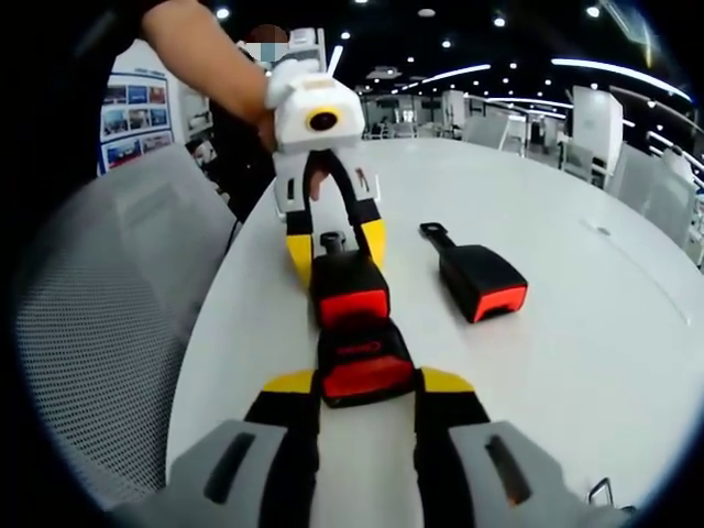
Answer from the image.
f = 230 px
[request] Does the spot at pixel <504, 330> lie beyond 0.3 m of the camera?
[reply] Nope
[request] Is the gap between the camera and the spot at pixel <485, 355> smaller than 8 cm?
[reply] Nope
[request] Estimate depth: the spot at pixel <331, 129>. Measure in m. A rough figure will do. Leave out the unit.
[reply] 0.16
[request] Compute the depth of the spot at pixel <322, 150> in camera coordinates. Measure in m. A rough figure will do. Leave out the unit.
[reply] 0.20
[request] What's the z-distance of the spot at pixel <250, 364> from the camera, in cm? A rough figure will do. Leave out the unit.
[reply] 14
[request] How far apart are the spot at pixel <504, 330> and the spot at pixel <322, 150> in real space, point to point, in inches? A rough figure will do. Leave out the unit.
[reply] 8
